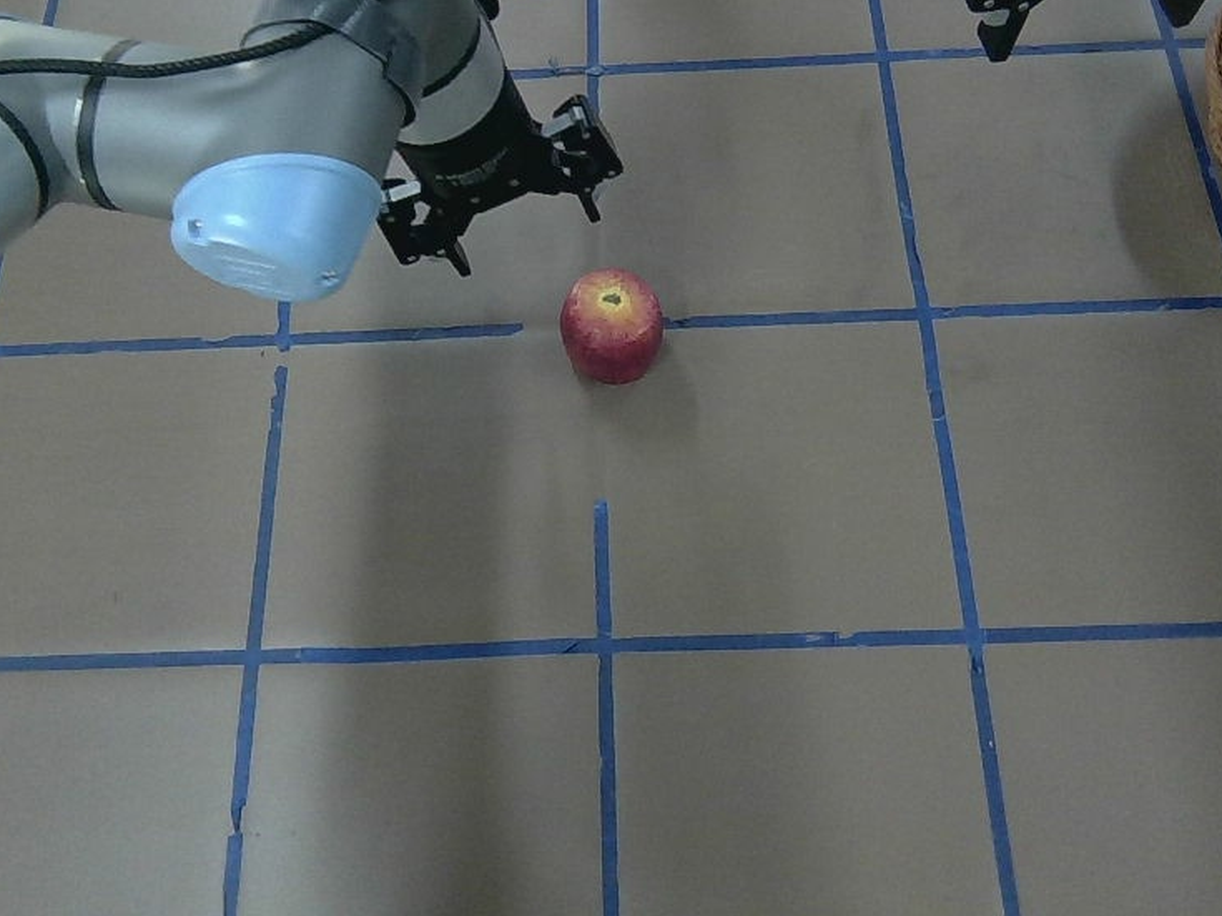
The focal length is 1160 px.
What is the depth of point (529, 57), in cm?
99.1
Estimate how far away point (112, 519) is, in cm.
83.8
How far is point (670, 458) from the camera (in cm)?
83.6
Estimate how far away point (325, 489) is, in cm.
83.9
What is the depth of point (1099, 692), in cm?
75.5
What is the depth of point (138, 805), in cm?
76.1
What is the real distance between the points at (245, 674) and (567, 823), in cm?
24.0
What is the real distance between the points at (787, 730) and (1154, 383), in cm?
36.9
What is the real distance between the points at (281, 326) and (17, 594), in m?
0.267
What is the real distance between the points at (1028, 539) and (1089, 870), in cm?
20.8
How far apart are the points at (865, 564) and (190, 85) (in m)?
0.548
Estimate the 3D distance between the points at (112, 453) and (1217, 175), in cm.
87.4
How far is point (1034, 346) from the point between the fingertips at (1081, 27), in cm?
35.1
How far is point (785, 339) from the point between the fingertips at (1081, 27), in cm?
35.4
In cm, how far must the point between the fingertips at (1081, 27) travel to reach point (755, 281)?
36.5
